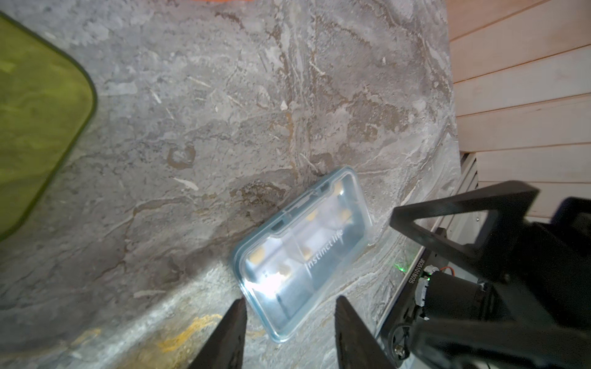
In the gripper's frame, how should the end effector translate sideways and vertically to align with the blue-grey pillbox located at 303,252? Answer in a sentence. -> Move the gripper 1.0 centimeters to the right and 2.2 centimeters down.
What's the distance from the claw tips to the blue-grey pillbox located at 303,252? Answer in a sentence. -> The gap is 6.1 centimeters.
